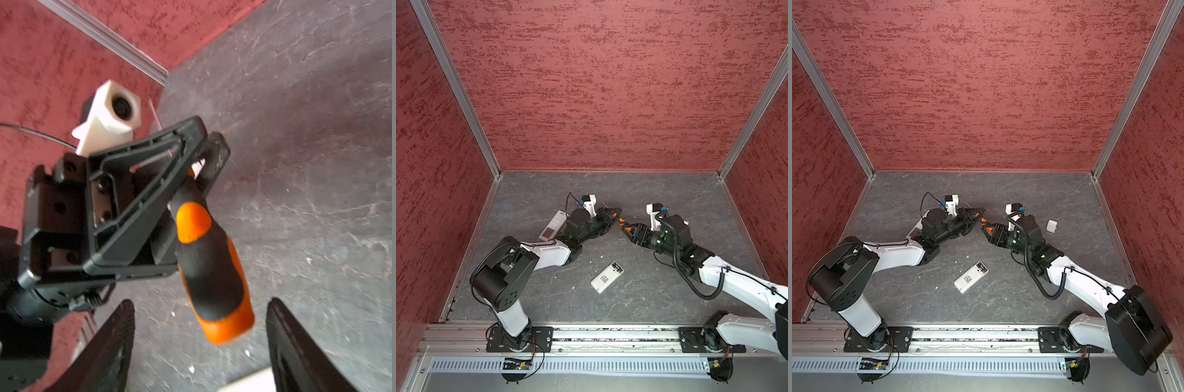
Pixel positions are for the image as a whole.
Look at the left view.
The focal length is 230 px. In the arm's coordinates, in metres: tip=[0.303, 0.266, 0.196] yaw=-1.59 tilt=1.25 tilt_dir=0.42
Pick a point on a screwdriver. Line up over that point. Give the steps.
Screwdriver: pixel (211, 264)
Spot straight below the gripper: (194, 311)
Error right in the picture ≈ 0.014 m
Error up in the picture ≈ 0.014 m
Picture right, in the arm's axes = (cos(yaw), sin(yaw)) = (cos(-1.59), sin(-1.59)) = (-0.019, -1.000)
Picture up, in the arm's axes = (-sin(yaw), cos(yaw)) = (1.000, -0.019)
Move = error right · picture right + error up · picture up = 0.014 · (-0.019, -1.000) + 0.014 · (1.000, -0.019) = (0.014, -0.014) m
Target = tip + move = (0.303, 0.266) + (0.014, -0.014) = (0.317, 0.252) m
Length of the move = √(0.014² + (-0.014)²) = 0.01980 m
Lined up before the move (within 0.02 m)? 0.01980 < 0.02, so yes
